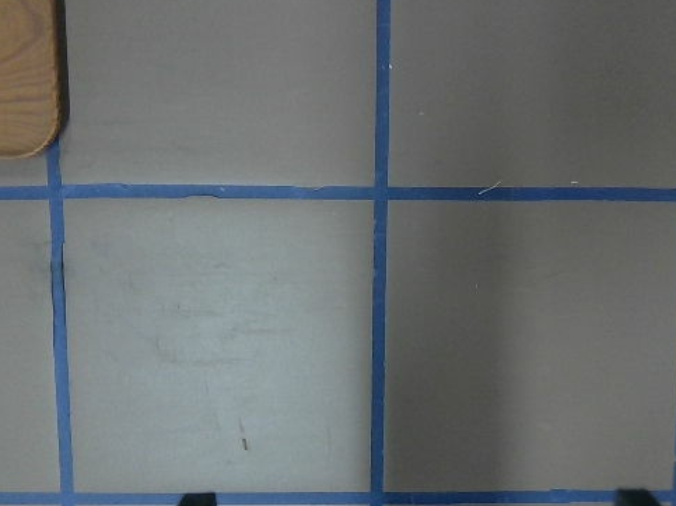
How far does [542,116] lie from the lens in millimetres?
477

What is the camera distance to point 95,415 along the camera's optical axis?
502mm

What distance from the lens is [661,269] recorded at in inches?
19.10

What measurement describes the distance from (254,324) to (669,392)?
1.074 feet

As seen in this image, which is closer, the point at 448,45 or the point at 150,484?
the point at 448,45

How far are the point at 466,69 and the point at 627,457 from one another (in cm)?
32.6

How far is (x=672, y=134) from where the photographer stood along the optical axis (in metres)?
0.477

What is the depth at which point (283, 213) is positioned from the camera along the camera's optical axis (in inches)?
19.15

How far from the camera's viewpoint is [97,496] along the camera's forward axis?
507 millimetres

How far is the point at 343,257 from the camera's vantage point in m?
0.488

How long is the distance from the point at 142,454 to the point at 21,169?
233mm

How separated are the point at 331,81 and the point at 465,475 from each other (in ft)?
1.049

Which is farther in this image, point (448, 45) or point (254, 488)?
point (254, 488)

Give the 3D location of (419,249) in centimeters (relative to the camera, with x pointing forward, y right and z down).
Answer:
(48.7, 6.1, -0.3)

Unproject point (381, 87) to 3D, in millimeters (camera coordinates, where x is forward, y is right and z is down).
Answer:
(477, 32, -122)

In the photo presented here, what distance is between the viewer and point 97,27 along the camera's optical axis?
0.477 meters

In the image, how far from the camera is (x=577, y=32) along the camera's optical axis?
47.2 cm

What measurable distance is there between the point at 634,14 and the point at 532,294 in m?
0.218

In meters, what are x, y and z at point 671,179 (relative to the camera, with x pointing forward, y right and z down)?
(0.479, 0.251, -0.055)

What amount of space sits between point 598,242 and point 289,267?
0.771 feet
